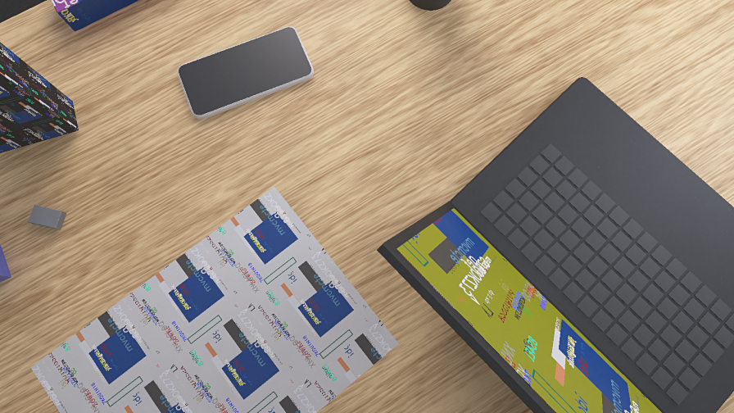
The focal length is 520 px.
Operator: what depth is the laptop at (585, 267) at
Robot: 0.534 m.
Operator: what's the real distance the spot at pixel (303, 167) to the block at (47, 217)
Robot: 0.269 m.
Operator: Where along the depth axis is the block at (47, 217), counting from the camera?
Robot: 0.540 m.
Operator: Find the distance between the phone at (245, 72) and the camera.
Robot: 0.585 m.
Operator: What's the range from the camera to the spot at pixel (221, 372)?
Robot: 0.516 m.
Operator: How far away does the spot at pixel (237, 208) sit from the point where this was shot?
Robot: 0.556 m.
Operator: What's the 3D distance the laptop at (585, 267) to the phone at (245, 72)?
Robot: 0.421 m.
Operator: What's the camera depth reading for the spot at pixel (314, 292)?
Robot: 0.535 m.
